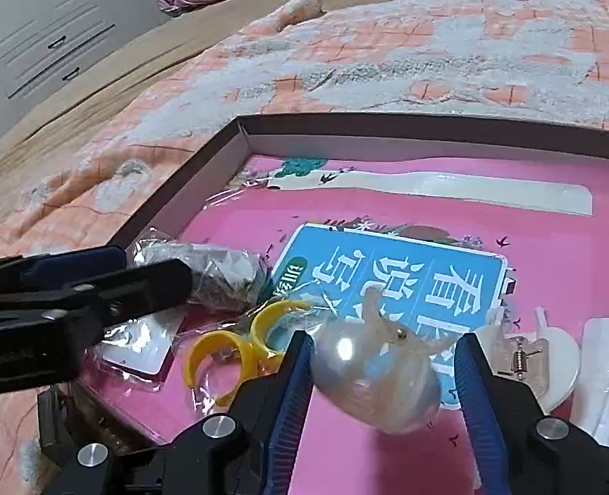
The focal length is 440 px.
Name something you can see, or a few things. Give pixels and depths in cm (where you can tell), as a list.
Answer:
- pearly shell-shaped hair clip [379, 374]
- white heart clip [536, 355]: 12.3 cm

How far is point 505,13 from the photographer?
474mm

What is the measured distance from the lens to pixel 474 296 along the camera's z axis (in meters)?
0.187

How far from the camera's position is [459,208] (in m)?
0.233

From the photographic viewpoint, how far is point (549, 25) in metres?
0.420

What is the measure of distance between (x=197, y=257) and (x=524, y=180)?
0.623 feet

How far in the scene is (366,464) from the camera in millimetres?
152

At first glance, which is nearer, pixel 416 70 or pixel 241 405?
pixel 241 405

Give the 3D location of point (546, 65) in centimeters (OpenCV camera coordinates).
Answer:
(22.5, -17.7, 34.0)

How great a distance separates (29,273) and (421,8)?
622 mm

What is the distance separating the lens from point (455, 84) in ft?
1.140

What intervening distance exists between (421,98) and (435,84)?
29 mm

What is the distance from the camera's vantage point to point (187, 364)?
198 millimetres

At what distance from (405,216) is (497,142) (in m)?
0.073

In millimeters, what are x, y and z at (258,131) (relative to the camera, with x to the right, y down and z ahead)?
(-38, -91, 333)

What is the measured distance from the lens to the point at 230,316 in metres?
0.225

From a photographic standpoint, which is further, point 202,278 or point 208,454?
point 202,278

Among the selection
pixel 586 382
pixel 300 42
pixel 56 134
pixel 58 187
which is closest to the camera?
pixel 586 382
